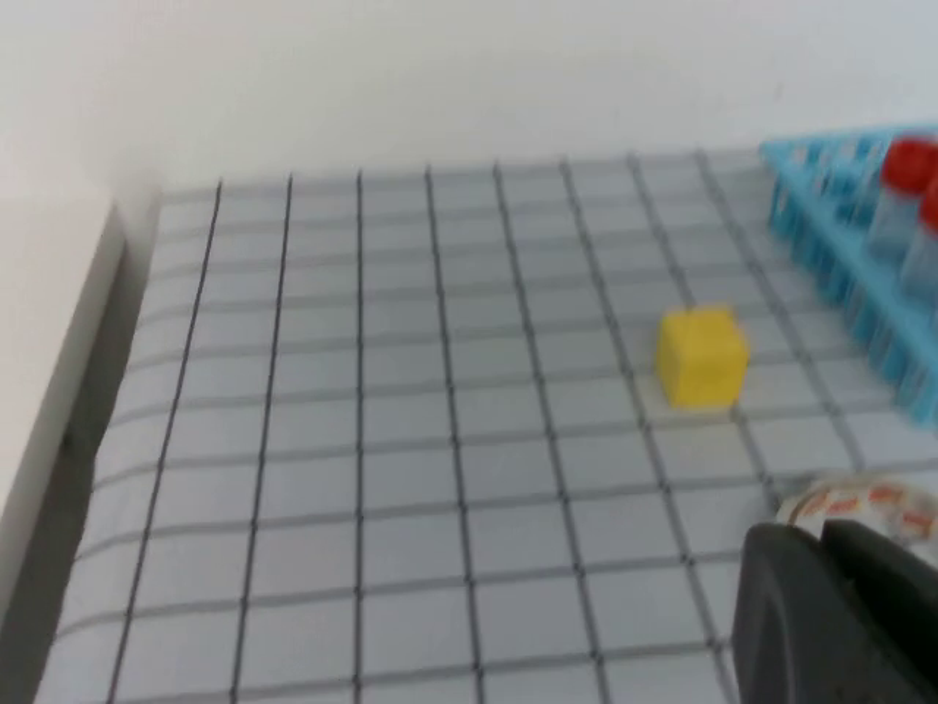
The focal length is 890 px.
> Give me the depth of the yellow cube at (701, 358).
Roughly 479mm.
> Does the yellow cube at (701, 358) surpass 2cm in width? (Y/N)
Y.
